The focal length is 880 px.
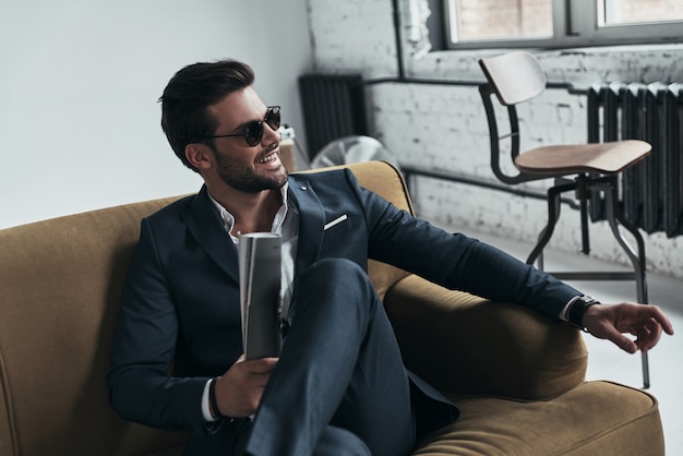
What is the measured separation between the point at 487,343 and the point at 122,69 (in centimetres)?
361

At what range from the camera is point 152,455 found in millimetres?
1734

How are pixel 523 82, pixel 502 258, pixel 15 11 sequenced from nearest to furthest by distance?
pixel 502 258, pixel 523 82, pixel 15 11

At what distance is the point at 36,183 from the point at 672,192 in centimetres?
308

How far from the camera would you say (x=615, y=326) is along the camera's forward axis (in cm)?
159

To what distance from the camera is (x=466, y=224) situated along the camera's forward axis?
4.71 m

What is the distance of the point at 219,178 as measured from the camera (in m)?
1.80

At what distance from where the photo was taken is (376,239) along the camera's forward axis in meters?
1.86

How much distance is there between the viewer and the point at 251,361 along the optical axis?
139 centimetres

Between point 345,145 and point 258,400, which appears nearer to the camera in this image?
point 258,400

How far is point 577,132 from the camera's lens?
12.5 feet

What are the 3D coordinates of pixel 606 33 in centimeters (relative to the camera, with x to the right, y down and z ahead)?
(114, -84, 381)

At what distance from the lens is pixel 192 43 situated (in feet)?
16.6

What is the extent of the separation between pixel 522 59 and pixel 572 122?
56 cm

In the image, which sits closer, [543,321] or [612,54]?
[543,321]

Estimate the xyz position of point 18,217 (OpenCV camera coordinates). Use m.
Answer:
(-1.65, -0.05, 4.49)

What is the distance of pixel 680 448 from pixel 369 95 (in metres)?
3.34

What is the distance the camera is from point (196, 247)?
1704 millimetres

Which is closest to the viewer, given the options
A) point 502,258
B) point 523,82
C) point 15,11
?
point 502,258

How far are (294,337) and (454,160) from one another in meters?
3.36

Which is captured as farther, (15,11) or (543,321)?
(15,11)

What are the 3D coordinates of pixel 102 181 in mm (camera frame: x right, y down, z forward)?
(-1299, -251, 4781)

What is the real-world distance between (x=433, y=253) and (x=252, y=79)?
511 millimetres
